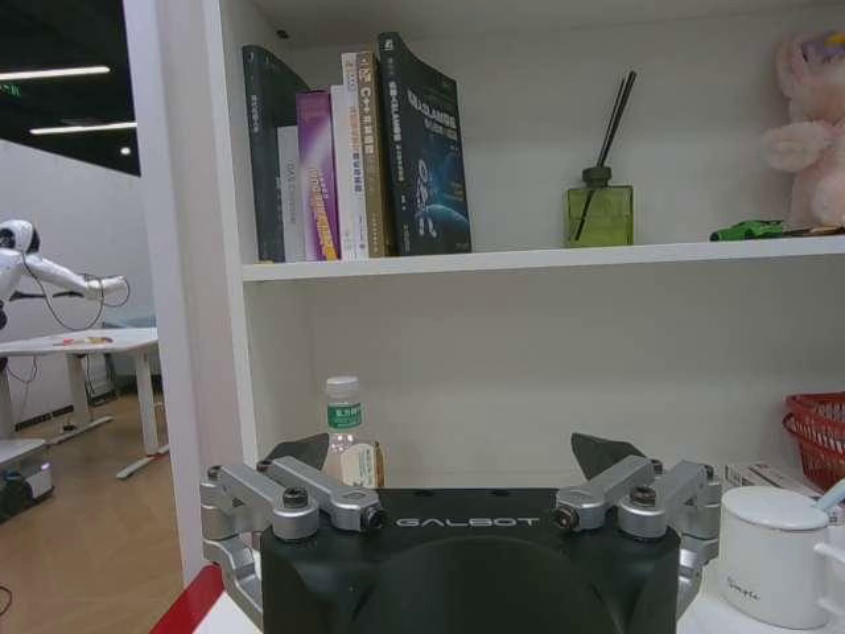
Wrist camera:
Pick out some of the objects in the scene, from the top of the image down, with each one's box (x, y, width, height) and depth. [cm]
1. pink plush toy: [764, 33, 81, 196], 67.3 cm
2. black book: [379, 33, 92, 222], 66.3 cm
3. black book: [243, 45, 65, 217], 63.6 cm
4. brown book: [356, 52, 40, 206], 60.2 cm
5. white book: [342, 53, 26, 206], 56.4 cm
6. white book: [330, 86, 28, 174], 60.6 cm
7. purple book: [296, 90, 45, 170], 63.7 cm
8. white book: [277, 125, 28, 137], 64.1 cm
9. green glass diffuser bottle: [565, 166, 69, 81], 74.6 cm
10. green toy car: [710, 221, 74, 21], 58.0 cm
11. white table: [0, 328, 169, 151], 296.7 cm
12. clear plastic bottle: [323, 376, 40, 105], 62.3 cm
13. red plastic basket: [783, 392, 62, 98], 69.0 cm
14. white mug: [718, 486, 127, 143], 45.6 cm

